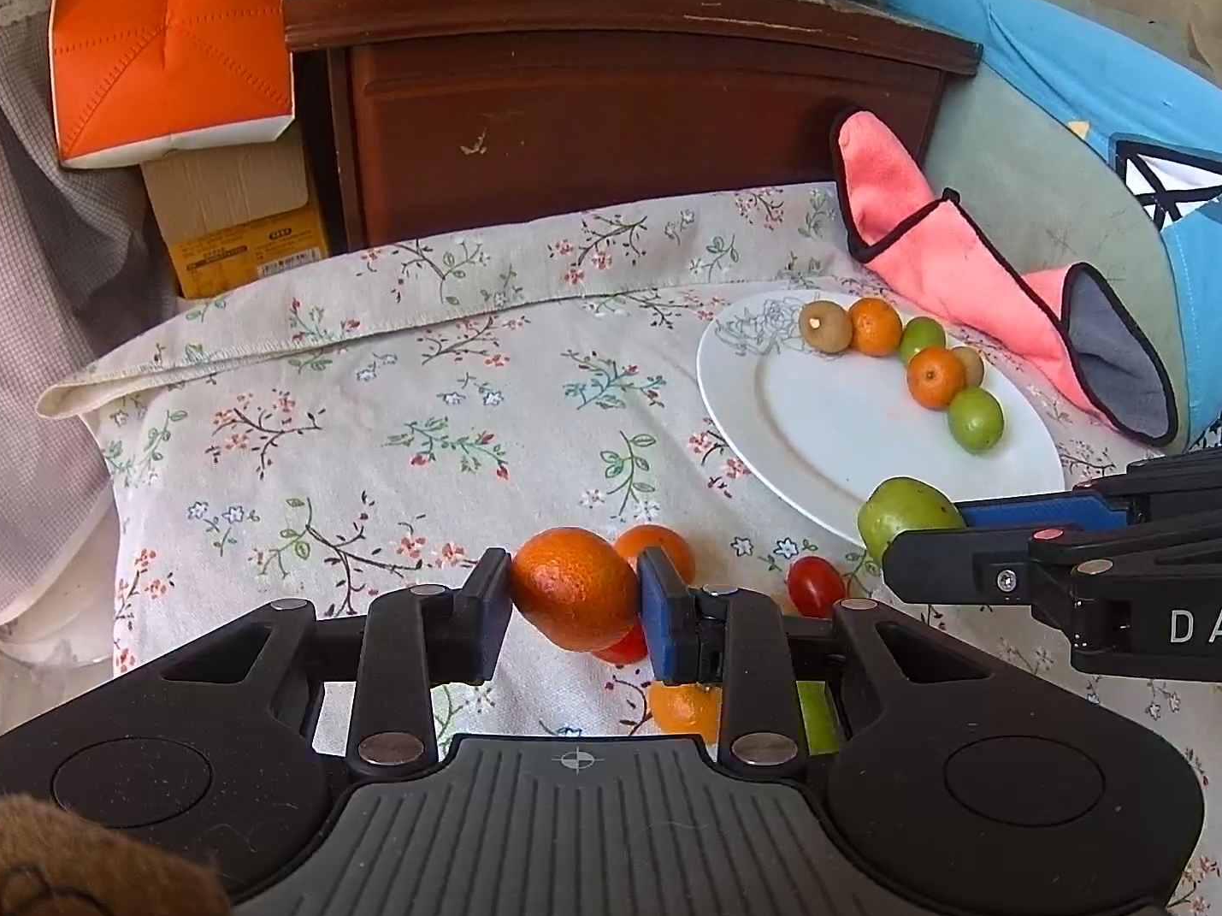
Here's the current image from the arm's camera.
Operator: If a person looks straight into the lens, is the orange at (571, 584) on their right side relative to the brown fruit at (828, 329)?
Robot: Yes.
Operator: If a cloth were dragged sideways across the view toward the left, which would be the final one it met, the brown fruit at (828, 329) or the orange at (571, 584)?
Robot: The orange.
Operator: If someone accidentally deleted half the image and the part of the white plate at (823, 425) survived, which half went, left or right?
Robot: Left.
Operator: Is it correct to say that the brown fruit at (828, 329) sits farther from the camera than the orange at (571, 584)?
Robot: Yes.
